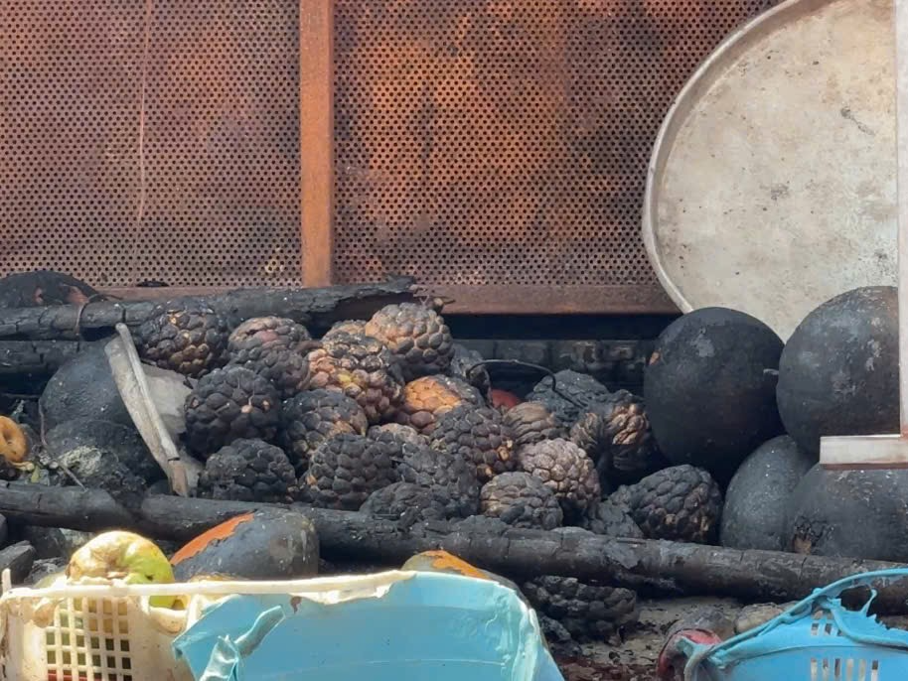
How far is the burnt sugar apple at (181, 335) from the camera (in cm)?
525.4
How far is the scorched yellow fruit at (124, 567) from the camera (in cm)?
329.5
